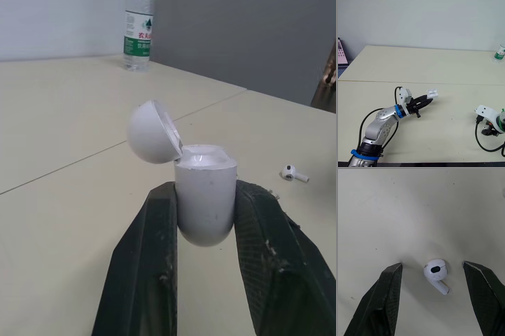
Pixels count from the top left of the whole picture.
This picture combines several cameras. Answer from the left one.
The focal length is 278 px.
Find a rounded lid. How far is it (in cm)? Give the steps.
Position in the image: (151, 132)
Opposite edges: (138, 107), (165, 162)
Span in the image = sqrt((165 - 138)^2 + (162 - 107)^2) = 61 px
Actual span: about 1.9 cm
Distance from the camera = focal length * actual span / span in the image = 278 * 1.9 / 61 = 8.7 cm
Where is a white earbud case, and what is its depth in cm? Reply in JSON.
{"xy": [203, 195], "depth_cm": 8.1}
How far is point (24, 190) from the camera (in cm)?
22.7
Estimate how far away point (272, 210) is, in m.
0.072
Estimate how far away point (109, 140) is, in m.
0.327
